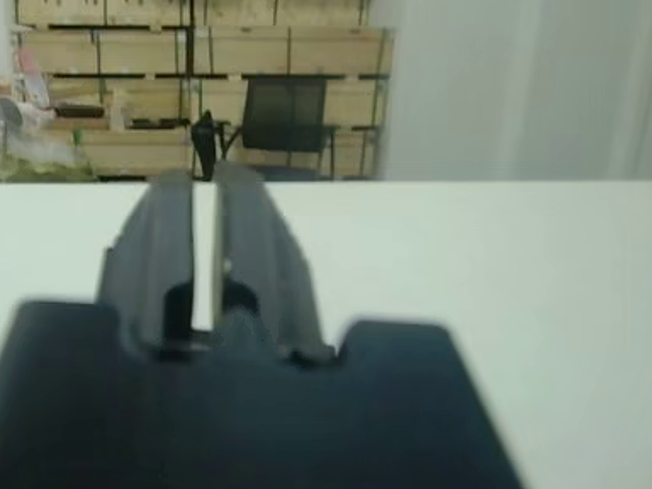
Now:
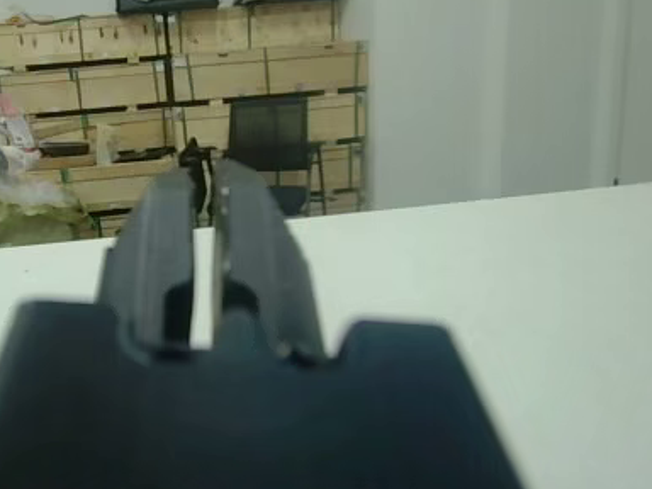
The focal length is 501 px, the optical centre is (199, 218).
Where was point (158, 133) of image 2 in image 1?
[174, 103]
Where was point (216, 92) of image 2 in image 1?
[236, 67]
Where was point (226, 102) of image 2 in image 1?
[245, 78]
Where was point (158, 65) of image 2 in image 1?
[180, 35]
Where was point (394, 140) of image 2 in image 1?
[410, 131]
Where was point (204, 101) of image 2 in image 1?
[223, 75]
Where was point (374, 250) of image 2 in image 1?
[365, 212]
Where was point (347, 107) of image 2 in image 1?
[366, 94]
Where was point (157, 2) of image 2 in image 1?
out of view
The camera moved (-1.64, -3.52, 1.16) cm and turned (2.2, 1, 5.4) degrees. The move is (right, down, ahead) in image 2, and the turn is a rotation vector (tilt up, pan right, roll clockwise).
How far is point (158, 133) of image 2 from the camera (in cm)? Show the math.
In image 1: (174, 103)
Lens distortion: small
With the camera's turn undone = (174, 103) rotated by (-2.2, -1, -5.4) degrees = (156, 126)
Parallax in y = 126 - 133 = -7 px, too small to triangulate
Depth by eye ~ 283.0 cm
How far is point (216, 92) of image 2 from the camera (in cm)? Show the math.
In image 1: (236, 67)
Lens distortion: small
With the camera's turn undone = (236, 67) rotated by (-2.2, -1, -5.4) degrees = (214, 85)
Parallax in y = 85 - 92 = -7 px, too small to triangulate
Depth by eye ~ 256.1 cm
